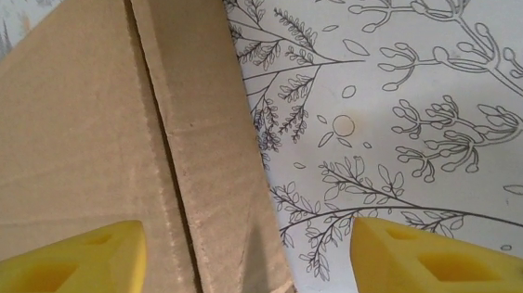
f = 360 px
> The cardboard seen at (x=112, y=118), left or right of the fingertips, and how much (metres)? Leave out the unit. Count left as positive.
+0.054
> How far forward, along the gripper's axis, is the cardboard seen at (x=112, y=118) from the tips of the jaws (metres)? Leave out the unit.
0.061
